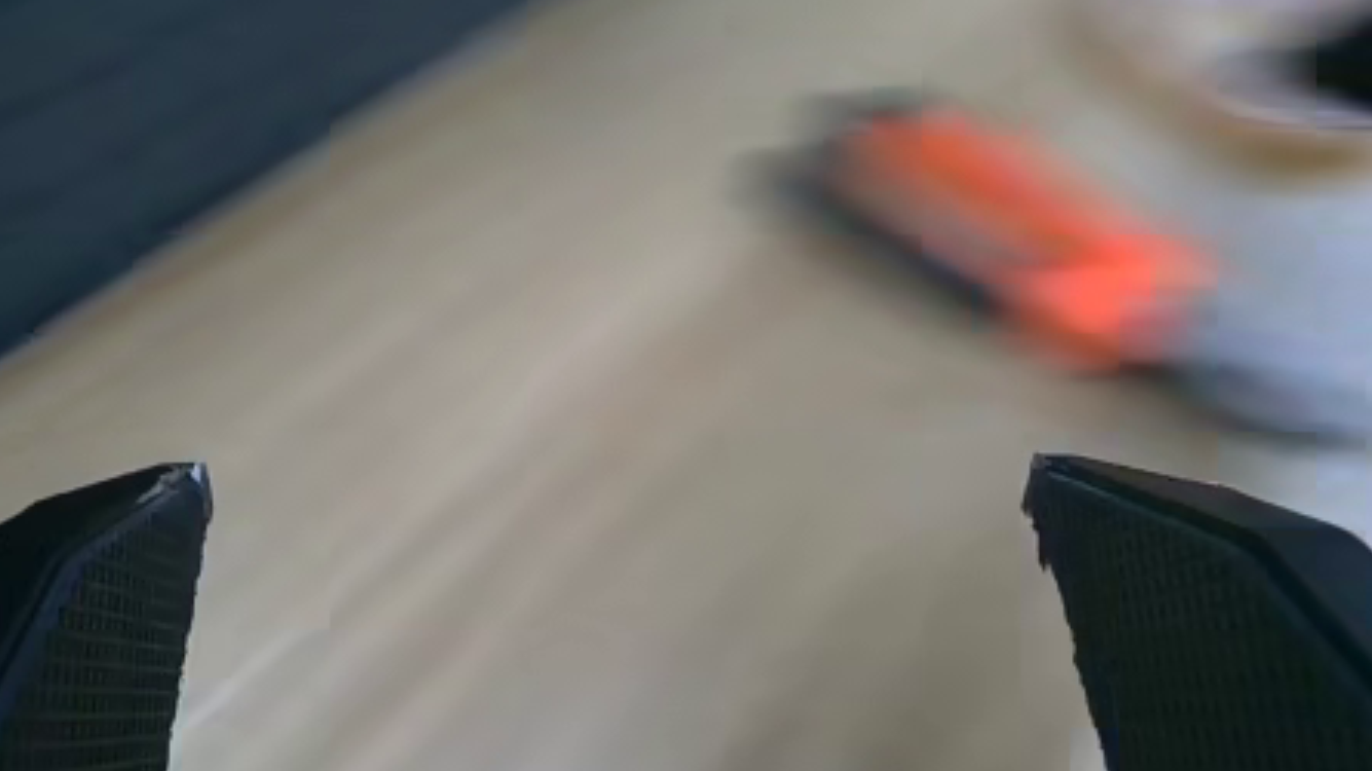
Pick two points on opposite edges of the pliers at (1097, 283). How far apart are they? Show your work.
Physical size ≈ 16.3 cm
Opposite edges: (820, 112), (1355, 443)
Apparent size = sqrt((1355 - 820)^2 + (443 - 112)^2) = 629 px
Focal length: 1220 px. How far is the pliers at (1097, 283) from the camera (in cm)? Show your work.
Depth = focal length * physical size / apparent size = 1220 * 16.3 / 629 = 31.6 cm
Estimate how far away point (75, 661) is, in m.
0.075
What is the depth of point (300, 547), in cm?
25.2
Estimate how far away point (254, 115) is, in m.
0.307
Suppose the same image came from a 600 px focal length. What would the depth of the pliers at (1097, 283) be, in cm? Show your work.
Depth = focal length * physical size / apparent size = 600 * 16.3 / 629 = 15.5 cm
